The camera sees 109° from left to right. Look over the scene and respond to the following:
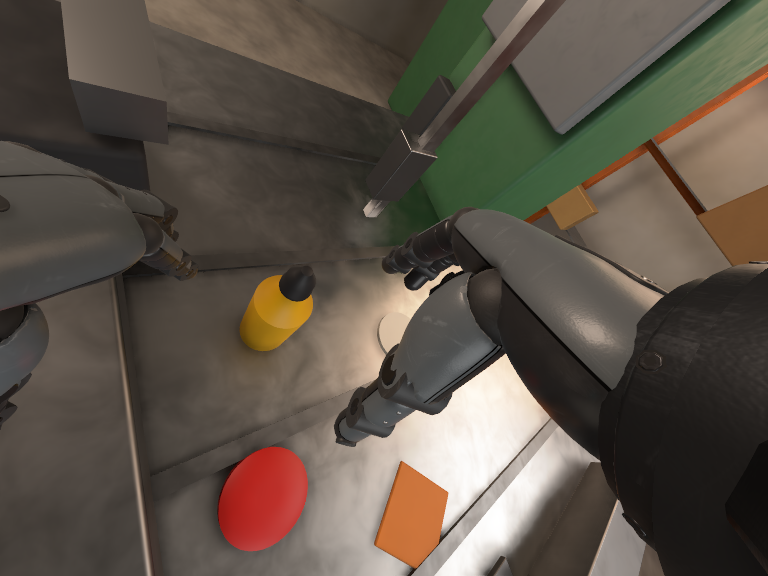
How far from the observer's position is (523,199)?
2.456 feet

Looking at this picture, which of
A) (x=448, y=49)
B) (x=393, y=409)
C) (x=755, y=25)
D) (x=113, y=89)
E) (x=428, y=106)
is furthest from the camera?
(x=448, y=49)

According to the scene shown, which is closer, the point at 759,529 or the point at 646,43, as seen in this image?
the point at 759,529

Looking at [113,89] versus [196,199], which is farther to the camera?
[196,199]

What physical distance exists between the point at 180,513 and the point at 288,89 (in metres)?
0.831

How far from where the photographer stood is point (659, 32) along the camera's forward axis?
41.2cm

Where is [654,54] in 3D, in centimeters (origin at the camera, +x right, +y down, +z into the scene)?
(42.0, -36.3, 43.0)

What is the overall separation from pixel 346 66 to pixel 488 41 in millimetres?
2743

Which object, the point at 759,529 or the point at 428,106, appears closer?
the point at 759,529

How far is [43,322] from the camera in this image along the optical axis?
0.094 meters

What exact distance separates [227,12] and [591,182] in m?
3.202

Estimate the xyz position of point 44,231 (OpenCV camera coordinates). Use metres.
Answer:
(-0.106, -0.018, 0.086)

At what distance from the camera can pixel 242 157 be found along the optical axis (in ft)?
1.731

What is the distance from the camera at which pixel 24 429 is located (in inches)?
8.47

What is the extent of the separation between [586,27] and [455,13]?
97.02 inches

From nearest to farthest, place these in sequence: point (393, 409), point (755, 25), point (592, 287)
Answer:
point (592, 287), point (393, 409), point (755, 25)

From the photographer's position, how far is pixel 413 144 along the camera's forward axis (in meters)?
0.477

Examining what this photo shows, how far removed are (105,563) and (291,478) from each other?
0.553 feet

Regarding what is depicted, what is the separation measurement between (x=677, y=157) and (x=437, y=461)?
3124mm

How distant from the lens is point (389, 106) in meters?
2.911

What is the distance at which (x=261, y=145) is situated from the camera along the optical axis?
1.854 ft

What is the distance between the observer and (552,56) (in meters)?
0.518

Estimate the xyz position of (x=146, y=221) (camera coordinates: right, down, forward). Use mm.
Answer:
(-106, -30, 124)
